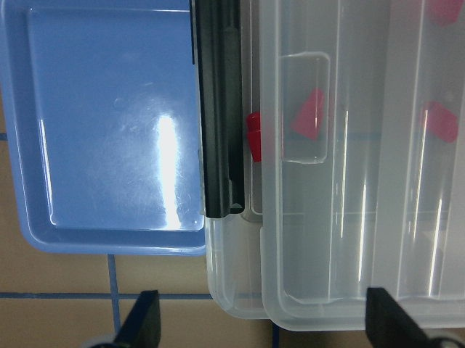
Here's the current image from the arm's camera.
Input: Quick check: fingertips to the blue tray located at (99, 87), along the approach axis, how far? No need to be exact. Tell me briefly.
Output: Estimated 28 centimeters.
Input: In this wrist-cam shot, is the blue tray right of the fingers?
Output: no
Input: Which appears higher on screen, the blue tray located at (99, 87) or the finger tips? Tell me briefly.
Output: In the frame, the blue tray located at (99, 87) appears higher than the finger tips.
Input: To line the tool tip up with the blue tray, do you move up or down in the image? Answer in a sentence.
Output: Go up to aim at the blue tray.
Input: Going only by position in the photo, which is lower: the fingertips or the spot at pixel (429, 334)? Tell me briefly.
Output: The spot at pixel (429, 334) is lower in the photo.
